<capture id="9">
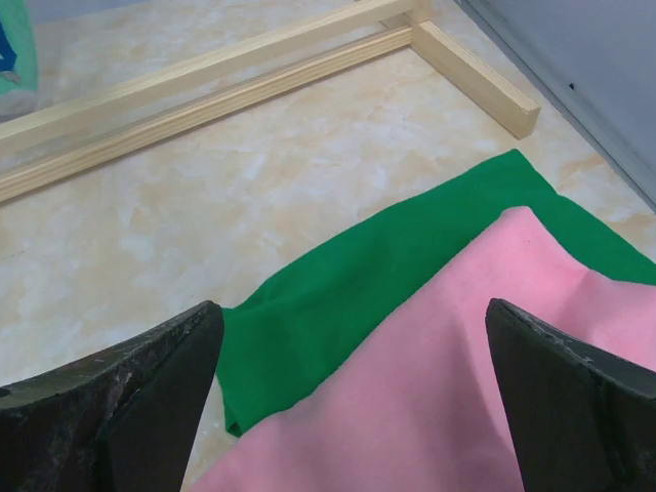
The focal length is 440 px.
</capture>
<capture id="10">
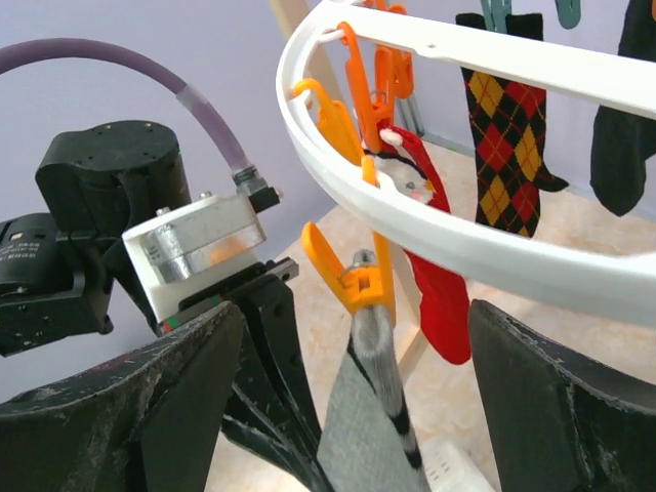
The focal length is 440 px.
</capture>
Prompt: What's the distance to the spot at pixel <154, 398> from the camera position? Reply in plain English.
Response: That's 89 mm.

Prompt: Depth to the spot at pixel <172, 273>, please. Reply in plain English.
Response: Approximately 192 mm.

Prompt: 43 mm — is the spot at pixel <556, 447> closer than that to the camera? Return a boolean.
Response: False

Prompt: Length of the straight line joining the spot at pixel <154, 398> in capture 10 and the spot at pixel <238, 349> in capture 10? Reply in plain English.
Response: Roughly 59 mm.

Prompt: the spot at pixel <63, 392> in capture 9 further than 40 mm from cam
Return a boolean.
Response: True

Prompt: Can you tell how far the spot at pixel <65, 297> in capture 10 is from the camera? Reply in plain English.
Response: The spot at pixel <65, 297> in capture 10 sits about 264 mm away.

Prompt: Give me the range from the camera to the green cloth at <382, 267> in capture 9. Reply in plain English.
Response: That's 221 mm.

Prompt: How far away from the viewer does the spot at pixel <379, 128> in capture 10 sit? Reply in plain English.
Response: The spot at pixel <379, 128> in capture 10 sits about 254 mm away.

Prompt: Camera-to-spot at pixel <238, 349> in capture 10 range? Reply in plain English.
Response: It's 147 mm away.

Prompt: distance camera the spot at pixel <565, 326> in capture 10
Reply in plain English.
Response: Roughly 538 mm from the viewpoint.

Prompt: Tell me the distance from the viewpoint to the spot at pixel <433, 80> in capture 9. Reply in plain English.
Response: Depth: 337 mm.

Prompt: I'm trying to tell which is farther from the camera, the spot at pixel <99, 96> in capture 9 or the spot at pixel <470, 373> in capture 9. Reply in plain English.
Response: The spot at pixel <99, 96> in capture 9, I'd say.

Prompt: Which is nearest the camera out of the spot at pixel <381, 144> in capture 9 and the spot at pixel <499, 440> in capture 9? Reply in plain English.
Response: The spot at pixel <499, 440> in capture 9 is the nearer one.

